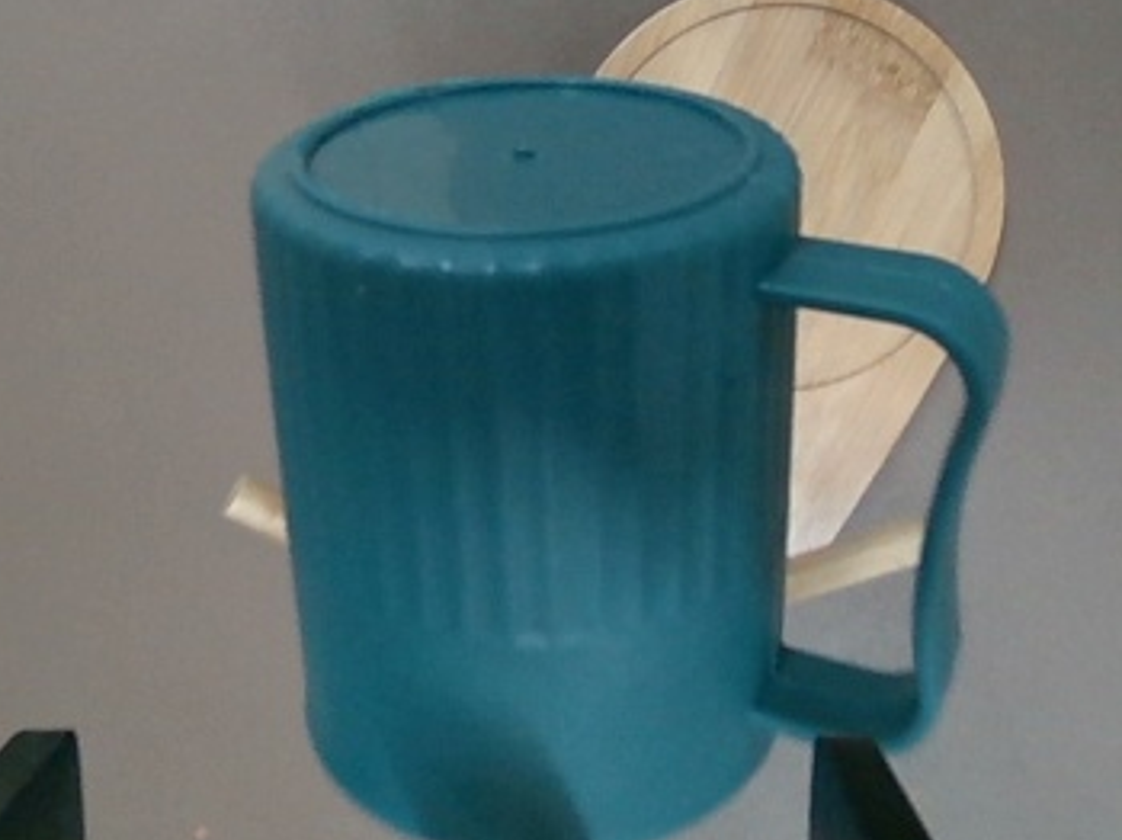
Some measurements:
Prompt: How far does the camera sit from the cup at pixel 536,286?
A) 24.5 centimeters
B) 14.8 centimeters
Response: B

Prompt: Is the cup at pixel 536,286 more than 4 centimeters in width?
A) No
B) Yes
Response: B

